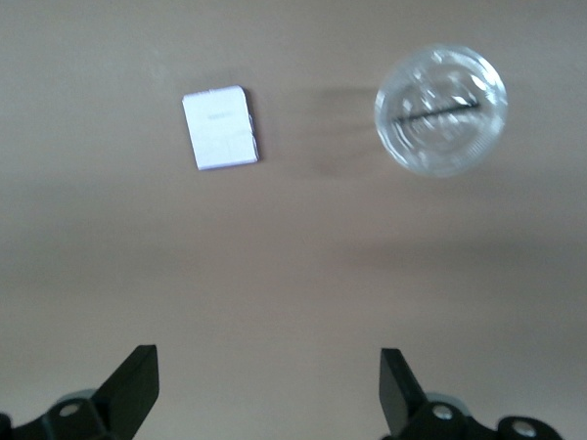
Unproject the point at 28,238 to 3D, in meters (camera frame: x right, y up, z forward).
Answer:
(-0.363, -0.025, 0.518)

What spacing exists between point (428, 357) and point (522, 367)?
0.126 meters

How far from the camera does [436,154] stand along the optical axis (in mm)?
311

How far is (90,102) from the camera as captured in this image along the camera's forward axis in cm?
46.0

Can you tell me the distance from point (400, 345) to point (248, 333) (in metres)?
0.207

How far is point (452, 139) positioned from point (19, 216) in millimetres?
544

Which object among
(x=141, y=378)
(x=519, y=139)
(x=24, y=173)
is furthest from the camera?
(x=24, y=173)

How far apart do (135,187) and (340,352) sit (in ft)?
1.150

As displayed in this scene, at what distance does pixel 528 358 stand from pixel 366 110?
1.281 ft

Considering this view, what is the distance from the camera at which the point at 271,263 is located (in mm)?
494

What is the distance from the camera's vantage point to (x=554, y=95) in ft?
1.334

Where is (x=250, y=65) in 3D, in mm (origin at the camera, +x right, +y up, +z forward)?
(-49, 177, 431)

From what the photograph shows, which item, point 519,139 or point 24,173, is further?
point 24,173

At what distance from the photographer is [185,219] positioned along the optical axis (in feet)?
1.605

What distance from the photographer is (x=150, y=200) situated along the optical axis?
48.7cm

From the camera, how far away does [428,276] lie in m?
0.477

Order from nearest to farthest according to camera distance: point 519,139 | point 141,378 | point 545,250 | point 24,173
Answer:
1. point 141,378
2. point 519,139
3. point 545,250
4. point 24,173

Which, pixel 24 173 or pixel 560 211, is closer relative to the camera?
pixel 560 211

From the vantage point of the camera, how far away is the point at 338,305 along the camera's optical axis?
1.641 ft

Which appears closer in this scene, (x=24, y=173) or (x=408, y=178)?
(x=408, y=178)

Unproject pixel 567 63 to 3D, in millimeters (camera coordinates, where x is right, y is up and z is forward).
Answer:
(293, 168, 397)

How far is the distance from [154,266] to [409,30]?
425 millimetres

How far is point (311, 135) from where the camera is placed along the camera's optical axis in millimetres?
445
